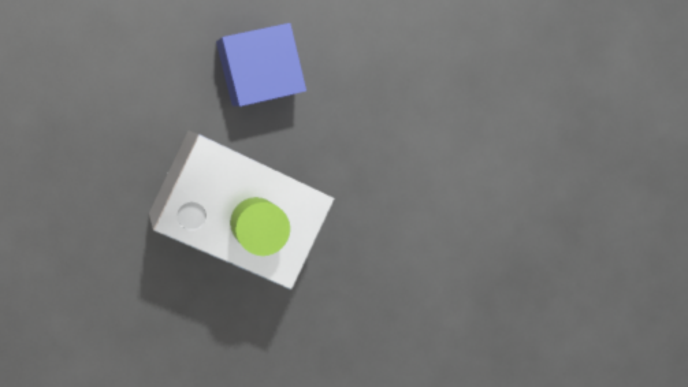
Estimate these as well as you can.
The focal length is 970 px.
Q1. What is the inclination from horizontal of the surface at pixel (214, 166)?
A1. about 0°

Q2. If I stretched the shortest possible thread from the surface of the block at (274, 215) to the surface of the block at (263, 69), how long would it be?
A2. about 0.019 m

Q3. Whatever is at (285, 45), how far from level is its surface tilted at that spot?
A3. about 0°

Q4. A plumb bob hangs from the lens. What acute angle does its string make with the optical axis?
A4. about 14°

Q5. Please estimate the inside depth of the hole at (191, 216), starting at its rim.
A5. about 0.004 m

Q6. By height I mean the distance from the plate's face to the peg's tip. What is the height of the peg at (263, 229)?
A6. about 0.022 m

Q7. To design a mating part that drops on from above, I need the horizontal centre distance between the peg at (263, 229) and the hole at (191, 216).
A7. about 0.026 m

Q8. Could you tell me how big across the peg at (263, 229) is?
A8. about 0.021 m

